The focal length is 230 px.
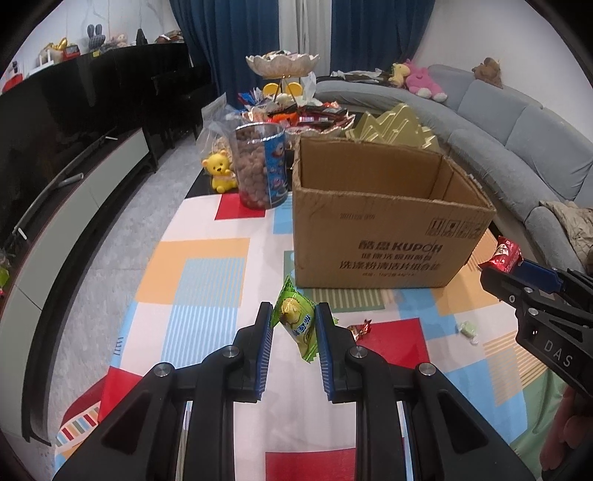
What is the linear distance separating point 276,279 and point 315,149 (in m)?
0.191

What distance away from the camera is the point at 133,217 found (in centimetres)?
110.0

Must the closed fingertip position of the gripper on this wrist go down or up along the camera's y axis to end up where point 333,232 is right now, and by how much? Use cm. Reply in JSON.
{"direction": "up", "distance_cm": 5.4}

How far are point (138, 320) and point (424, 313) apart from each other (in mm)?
409

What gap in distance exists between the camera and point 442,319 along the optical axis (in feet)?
0.854

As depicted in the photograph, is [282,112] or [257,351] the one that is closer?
[257,351]

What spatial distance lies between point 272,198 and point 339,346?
357 mm

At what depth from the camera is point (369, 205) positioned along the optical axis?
0.192 meters

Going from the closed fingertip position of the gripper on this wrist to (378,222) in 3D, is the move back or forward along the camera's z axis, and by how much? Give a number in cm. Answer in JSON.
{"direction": "forward", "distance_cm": 7.5}

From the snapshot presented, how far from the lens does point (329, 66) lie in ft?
6.229

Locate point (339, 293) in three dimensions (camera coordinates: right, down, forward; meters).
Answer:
(0.061, 0.056, 0.298)

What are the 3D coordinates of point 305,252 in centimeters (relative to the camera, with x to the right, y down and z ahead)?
(1.3, 0.1, 24.4)

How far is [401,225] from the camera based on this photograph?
205mm

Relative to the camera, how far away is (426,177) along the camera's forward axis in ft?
1.008

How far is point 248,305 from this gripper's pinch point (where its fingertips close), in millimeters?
174

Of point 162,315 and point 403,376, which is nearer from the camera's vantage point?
point 403,376

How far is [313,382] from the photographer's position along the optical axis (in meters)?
0.223

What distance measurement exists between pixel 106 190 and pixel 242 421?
1.363 meters

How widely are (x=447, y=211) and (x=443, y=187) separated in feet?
0.478

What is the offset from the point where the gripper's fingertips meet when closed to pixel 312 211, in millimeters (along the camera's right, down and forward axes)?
(17, -71, 71)

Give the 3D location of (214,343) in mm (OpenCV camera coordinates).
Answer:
(-98, 113, 254)

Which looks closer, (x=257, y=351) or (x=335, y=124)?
(x=257, y=351)

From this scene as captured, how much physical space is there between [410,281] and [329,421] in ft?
0.672

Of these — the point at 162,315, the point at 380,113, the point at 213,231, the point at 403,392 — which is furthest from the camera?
the point at 380,113

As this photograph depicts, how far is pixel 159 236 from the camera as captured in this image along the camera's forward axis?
3.206 feet

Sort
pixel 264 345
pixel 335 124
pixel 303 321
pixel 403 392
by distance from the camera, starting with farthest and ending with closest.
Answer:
1. pixel 335 124
2. pixel 303 321
3. pixel 264 345
4. pixel 403 392

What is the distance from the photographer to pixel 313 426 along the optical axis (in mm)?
188
